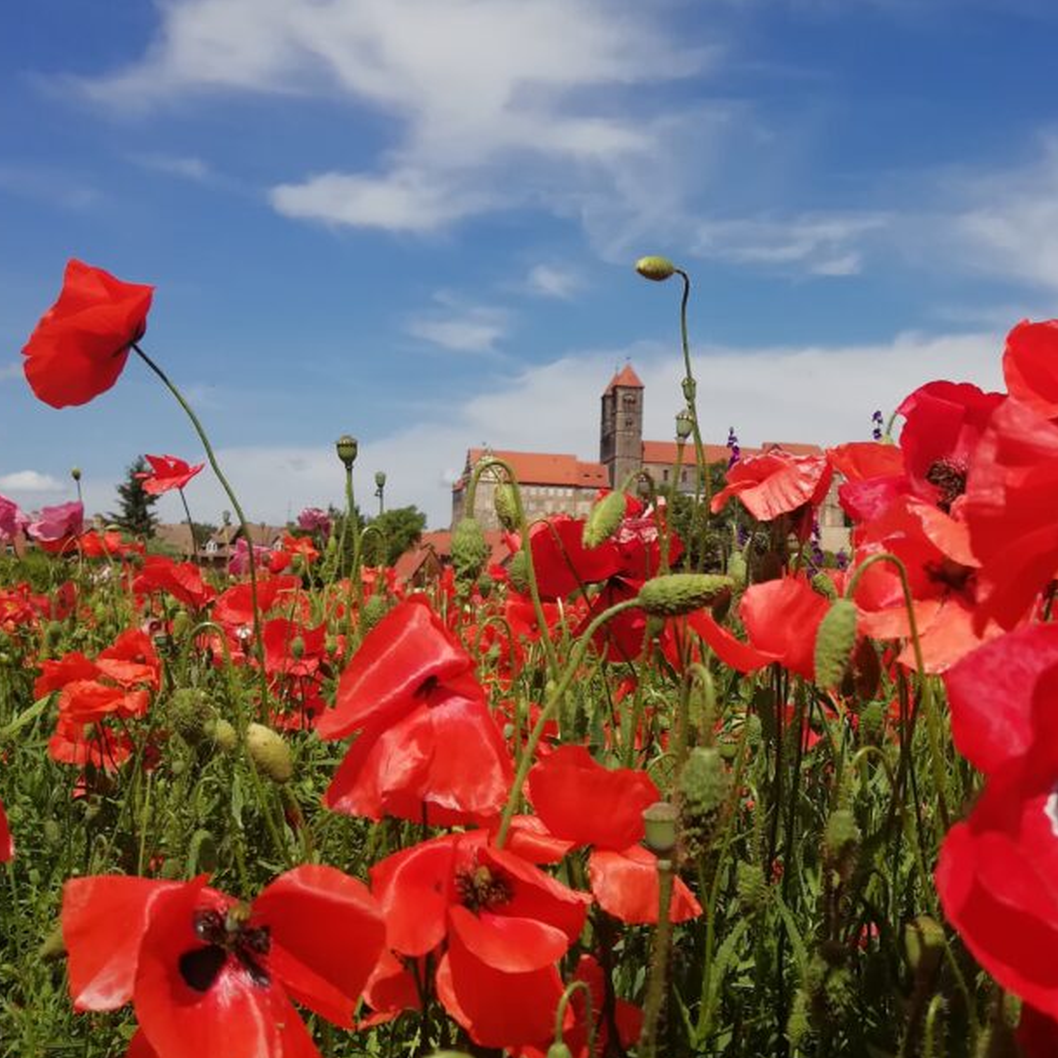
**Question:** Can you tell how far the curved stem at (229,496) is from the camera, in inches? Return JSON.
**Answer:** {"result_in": 32.0}

